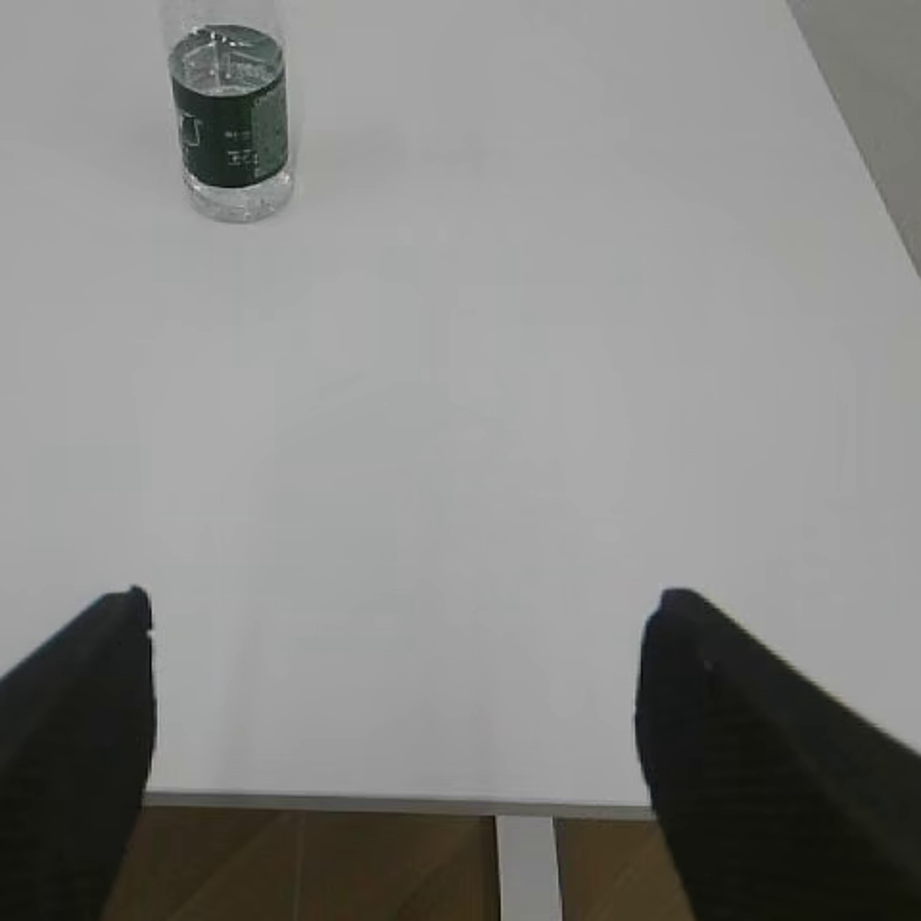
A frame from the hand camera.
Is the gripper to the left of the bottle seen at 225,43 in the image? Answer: No.
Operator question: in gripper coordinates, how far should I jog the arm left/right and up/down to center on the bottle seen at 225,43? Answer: Left by 2.8 inches, up by 2.1 inches.
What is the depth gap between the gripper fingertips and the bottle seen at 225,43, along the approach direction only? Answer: 15.1 inches.
